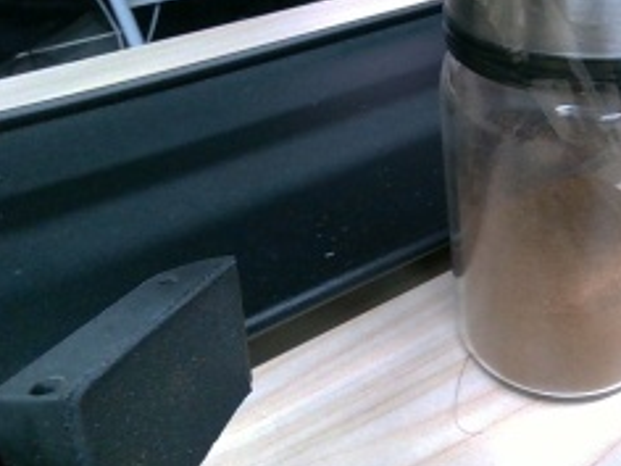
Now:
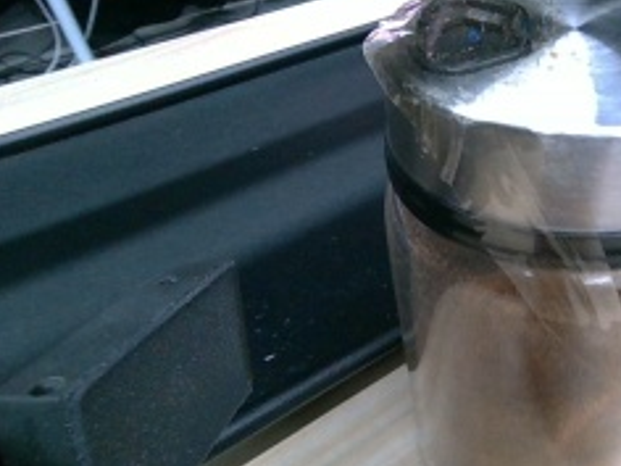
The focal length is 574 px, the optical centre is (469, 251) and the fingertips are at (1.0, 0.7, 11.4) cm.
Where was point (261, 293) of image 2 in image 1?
[321, 208]
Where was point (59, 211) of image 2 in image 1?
[148, 147]
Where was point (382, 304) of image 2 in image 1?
[429, 216]
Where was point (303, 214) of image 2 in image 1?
[358, 151]
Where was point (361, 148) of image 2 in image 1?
[411, 103]
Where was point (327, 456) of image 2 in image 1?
[376, 338]
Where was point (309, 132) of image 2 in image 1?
[363, 90]
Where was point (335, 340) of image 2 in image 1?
[387, 242]
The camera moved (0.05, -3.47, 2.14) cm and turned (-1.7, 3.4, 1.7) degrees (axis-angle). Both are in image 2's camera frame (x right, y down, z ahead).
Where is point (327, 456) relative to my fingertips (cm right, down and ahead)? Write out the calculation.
Match in image 1: (376, 338)
Lens distortion: small
Corrected for the turn = (376, 338) rotated by (1.7, -3.4, -1.7) degrees = (344, 325)
Shift in y = 325 - 456 = -131 px
Pixels from centre = 325 - 251 = 74 px
Depth = (focal length * move down - pixels from centre * move ahead) / shift = (574 * (-3.47) - 74 * 2.14) / (-131) = (-1991.78 - 158.36) / (-131) = -2150.14 / (-131) = 16.4 cm
Right of the camera = (x - centre x) * depth / focal length = (327 - 469) * 16.4 / 574 = -4.1 cm
Down from the camera = (y - centre y) * depth / focal length = (456 - 251) * 16.4 / 574 = 5.9 cm
Offset = (right, down, depth) - fingertips = (-4.1, 5.9, 16.4) - (1.0, 0.7, 11.4) = (-5.1, 5.2, 5.0) cm
If I closed now, would that point be between the fingertips? no
